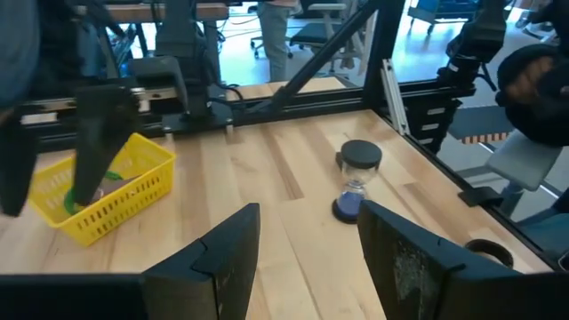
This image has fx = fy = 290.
If the hand keeps moving straight where it points, how far until the fingertips are level with the yellow basket near x=145, y=160?
A: 30.2 cm
B: 17.7 cm
-> A: 30.2 cm
